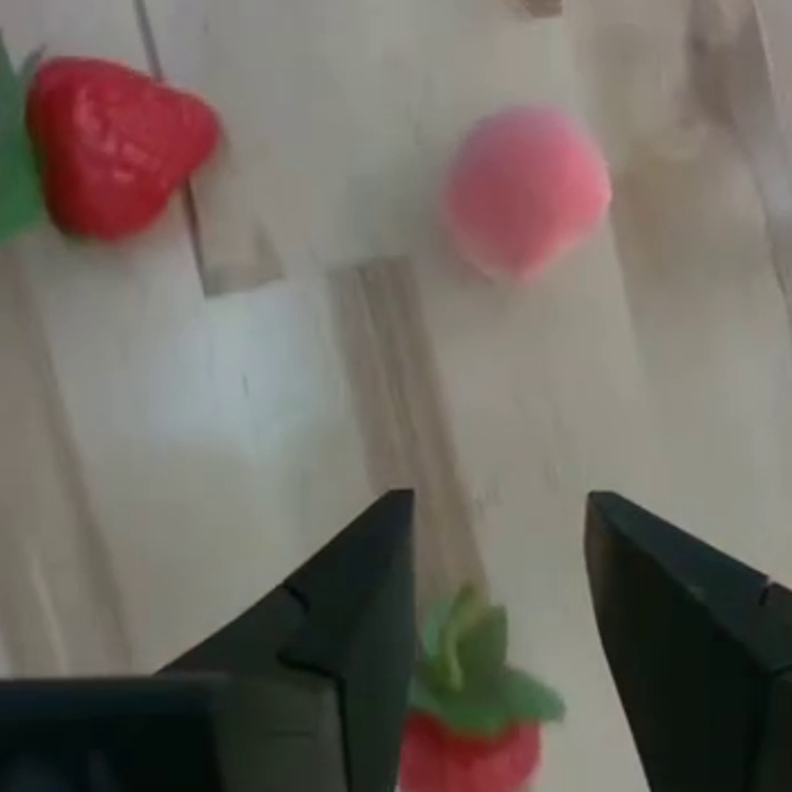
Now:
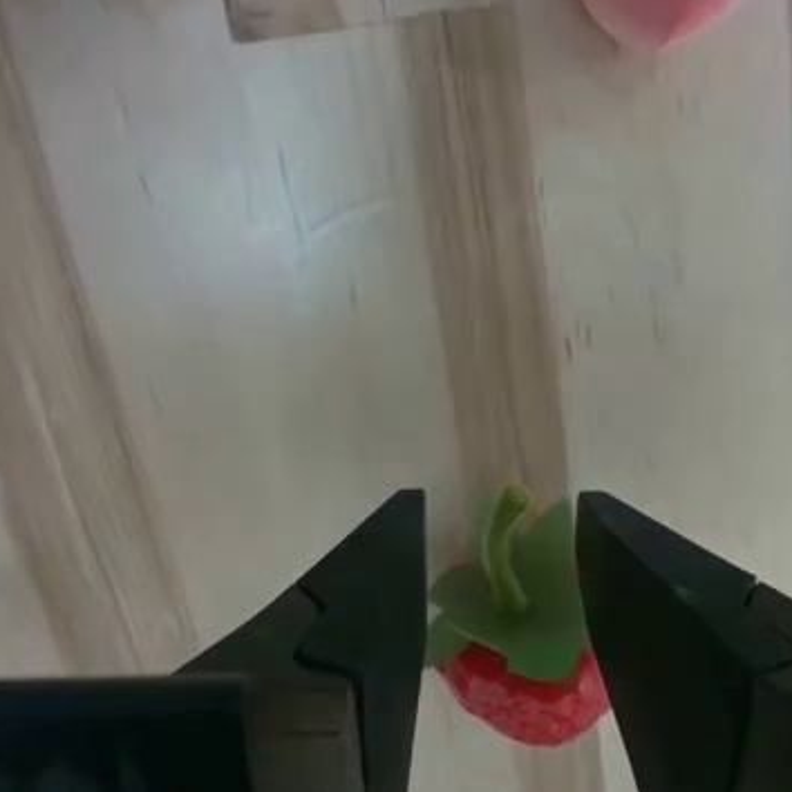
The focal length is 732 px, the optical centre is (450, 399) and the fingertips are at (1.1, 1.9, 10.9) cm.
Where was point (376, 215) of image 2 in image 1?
[318, 412]
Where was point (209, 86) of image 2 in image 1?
[187, 329]
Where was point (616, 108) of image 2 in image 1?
[497, 321]
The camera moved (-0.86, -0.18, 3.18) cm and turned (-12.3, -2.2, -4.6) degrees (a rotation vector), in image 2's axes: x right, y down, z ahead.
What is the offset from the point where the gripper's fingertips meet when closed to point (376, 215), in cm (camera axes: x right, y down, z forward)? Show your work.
Match in image 1: (318, 412)
Lens distortion: small
With the camera's turn undone = (318, 412) rotated by (12.3, 2.2, 4.6) degrees = (350, 244)
Disparity in y = 244 − 215 = 29 px
Pixels from centre = 244 − 399 = -155 px
Depth = (focal length × move down − pixels from centre × move ahead) ÷ disparity = (732 × (-0.18) − (-155) × 3.18) ÷ 29 = (-131.76 − (-492.9)) ÷ 29 = 361.14 ÷ 29 = 12.5 cm
Right of the camera = (x − centre x) × depth ÷ focal length = (376 − 450) × 12.5 ÷ 732 = -1.3 cm
Down from the camera = (y − centre y) × depth ÷ focal length = (215 − 399) × 12.5 ÷ 732 = -3.1 cm
From the fingertips = (right, down, depth) − fingertips = (-1.3, -3.1, 12.5) − (1.1, 1.9, 10.9) = (-2.4, -5.0, 1.6) cm
Between the fingers? no
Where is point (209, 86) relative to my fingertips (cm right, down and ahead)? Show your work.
Match in image 1: (187, 329)
Lens distortion: small
With the camera's turn undone = (187, 329) rotated by (12.3, 2.2, 4.6) degrees = (220, 146)
Disparity in y = 146 − 86 = 60 px
Pixels from centre = 146 − 399 = -253 px
Depth = (focal length × move down − pixels from centre × move ahead) ÷ disparity = (732 × (-0.18) − (-253) × 3.18) ÷ 60 = (-131.76 − (-804.54)) ÷ 60 = 672.78 ÷ 60 = 11.2 cm
Right of the camera = (x − centre x) × depth ÷ focal length = (209 − 450) × 11.2 ÷ 732 = -3.7 cm
Down from the camera = (y − centre y) × depth ÷ focal length = (86 − 399) × 11.2 ÷ 732 = -4.8 cm
From the fingertips = (right, down, depth) − fingertips = (-3.7, -4.8, 11.2) − (1.1, 1.9, 10.9) = (-4.8, -6.7, 0.3) cm
Between the fingers? no
